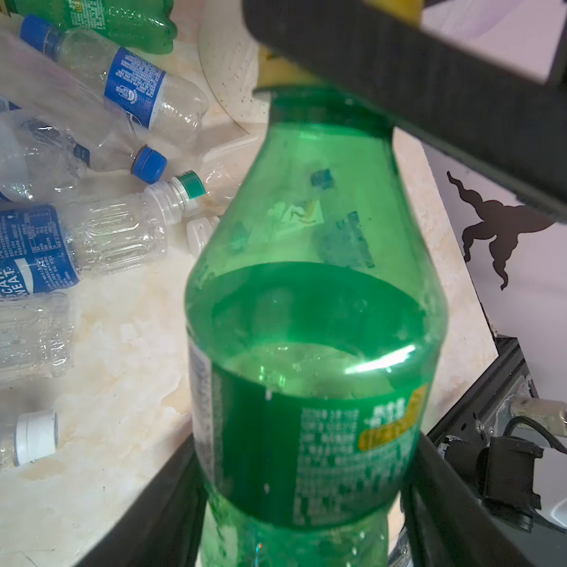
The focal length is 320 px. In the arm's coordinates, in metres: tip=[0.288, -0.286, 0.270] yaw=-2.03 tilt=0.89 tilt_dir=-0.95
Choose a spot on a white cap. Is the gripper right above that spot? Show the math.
White cap: at (36, 428)
Spot straight below the gripper: (298, 453)
Gap right in the image ≈ -0.087 m
Gap up in the image ≈ -0.013 m (as if seen from straight overhead; perspective puts the point's pixel above the landing spot)
Image right, in the arm's axes = (cos(yaw), sin(yaw)) = (cos(-2.03), sin(-2.03)) = (-0.443, -0.896)
Image up, in the arm's axes = (-sin(yaw), cos(yaw)) = (0.896, -0.443)
Move = gap right × image right + gap up × image up = -0.087 × (-0.443, -0.896) + (-0.013) × (0.896, -0.443) = (0.027, 0.084) m
Target = tip + move = (0.288, -0.286) + (0.027, 0.084) = (0.315, -0.202) m
Distance to move = √(0.027² + 0.084²) = 0.088 m
Lined up (within 0.02 m)? 0.088 ≥ 0.02, so no
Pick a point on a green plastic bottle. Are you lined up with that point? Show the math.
Green plastic bottle: at (136, 22)
Spot straight below the gripper: (298, 453)
Gap right in the image ≈ -0.071 m
Gap up in the image ≈ 0.338 m
Image right, in the arm's axes = (cos(yaw), sin(yaw)) = (cos(-2.03), sin(-2.03)) = (-0.443, -0.896)
Image up, in the arm's axes = (-sin(yaw), cos(yaw)) = (0.896, -0.443)
Move = gap right × image right + gap up × image up = -0.071 × (-0.443, -0.896) + 0.338 × (0.896, -0.443) = (0.334, -0.086) m
Target = tip + move = (0.288, -0.286) + (0.334, -0.086) = (0.622, -0.372) m
Distance to move = √(0.334² + (-0.086)²) = 0.345 m
Lined up (within 0.02 m)? 0.345 ≥ 0.02, so no
